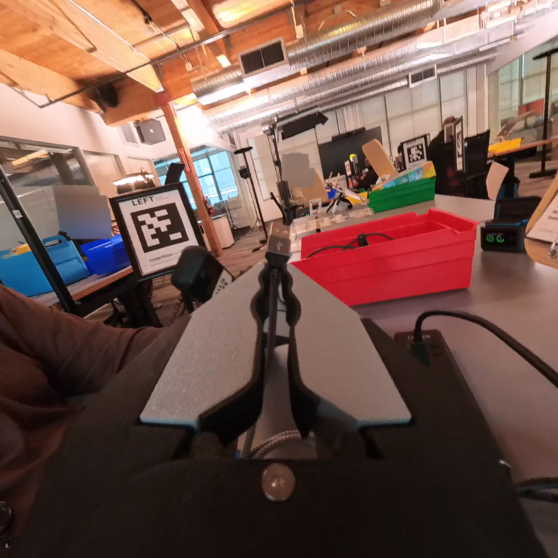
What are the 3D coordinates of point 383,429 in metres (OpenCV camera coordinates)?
(0.024, 0.034, 0.062)

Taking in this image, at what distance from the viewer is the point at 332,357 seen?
79 mm

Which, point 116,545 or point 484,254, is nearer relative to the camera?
point 116,545

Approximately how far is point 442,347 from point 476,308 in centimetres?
13.9

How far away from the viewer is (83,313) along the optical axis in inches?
59.05

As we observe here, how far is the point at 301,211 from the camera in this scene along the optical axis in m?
2.973

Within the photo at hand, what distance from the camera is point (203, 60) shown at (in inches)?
175.15

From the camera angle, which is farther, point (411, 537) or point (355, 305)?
point (355, 305)

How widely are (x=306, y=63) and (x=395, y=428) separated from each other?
17.502ft

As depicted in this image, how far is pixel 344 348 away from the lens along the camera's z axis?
0.271 feet

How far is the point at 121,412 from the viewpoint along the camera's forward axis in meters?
0.064

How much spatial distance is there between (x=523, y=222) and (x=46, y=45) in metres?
5.254

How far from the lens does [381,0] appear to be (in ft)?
13.556

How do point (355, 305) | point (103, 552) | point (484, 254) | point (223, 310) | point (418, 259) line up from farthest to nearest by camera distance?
point (484, 254)
point (355, 305)
point (418, 259)
point (223, 310)
point (103, 552)

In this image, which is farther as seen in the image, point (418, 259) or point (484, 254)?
point (484, 254)

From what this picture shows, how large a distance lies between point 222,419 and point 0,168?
1609 millimetres

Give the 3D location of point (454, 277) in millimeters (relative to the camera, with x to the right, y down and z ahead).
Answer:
(274, 0, 435)

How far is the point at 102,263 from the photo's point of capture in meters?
1.922

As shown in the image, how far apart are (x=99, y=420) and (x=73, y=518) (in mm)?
19

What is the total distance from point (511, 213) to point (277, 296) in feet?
2.056

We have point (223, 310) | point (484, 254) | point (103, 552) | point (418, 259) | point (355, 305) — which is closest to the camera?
point (103, 552)

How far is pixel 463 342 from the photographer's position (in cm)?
32.3

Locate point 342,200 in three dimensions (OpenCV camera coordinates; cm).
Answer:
(39.3, -48.0, 174.4)
